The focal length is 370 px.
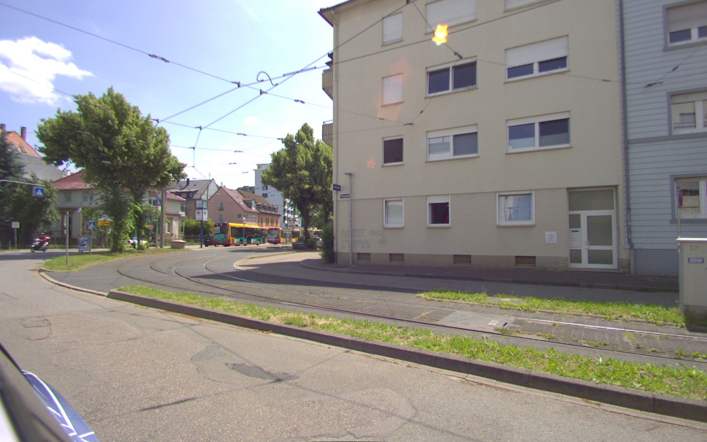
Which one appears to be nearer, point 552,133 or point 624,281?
point 624,281

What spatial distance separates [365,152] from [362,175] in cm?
111

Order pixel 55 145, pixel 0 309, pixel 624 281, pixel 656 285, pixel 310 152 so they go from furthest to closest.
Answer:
pixel 310 152
pixel 55 145
pixel 624 281
pixel 656 285
pixel 0 309

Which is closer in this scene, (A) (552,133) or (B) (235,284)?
(B) (235,284)

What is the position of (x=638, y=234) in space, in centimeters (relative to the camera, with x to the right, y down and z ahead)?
(1051, 50, 1327)

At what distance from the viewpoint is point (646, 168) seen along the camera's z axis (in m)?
13.2

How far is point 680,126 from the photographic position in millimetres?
13226

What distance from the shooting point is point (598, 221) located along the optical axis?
1446 cm

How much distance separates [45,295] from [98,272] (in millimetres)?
7618

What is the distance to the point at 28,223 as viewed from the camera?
4096 centimetres

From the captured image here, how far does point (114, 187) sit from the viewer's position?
87.3ft

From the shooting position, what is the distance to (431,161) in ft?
56.7

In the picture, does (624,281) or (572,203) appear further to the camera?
(572,203)

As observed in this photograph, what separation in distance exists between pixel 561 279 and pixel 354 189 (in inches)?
395

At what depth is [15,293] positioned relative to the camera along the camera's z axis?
9913mm

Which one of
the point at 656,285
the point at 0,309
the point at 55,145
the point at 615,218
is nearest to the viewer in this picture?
the point at 0,309

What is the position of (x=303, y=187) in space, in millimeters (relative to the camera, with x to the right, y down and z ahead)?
(-4666, -3309, 38415)

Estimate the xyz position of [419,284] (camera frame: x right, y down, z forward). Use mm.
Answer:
(2420, 2153, 12486)

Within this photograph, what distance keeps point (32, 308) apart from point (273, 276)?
27.5 feet

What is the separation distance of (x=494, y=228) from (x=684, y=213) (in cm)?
628

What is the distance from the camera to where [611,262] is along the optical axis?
559 inches

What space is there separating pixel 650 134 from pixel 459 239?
7720 mm

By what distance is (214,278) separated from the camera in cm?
1395
